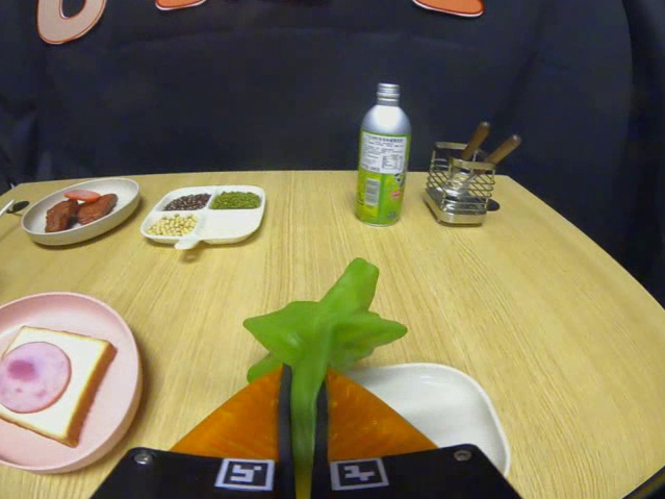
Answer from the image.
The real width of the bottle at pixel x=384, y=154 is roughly 6.3 cm.
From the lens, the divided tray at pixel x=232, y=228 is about 42.8 cm away.
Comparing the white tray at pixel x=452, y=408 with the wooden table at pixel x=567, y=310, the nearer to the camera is the white tray.
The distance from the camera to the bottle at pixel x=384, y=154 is 40.1 cm.
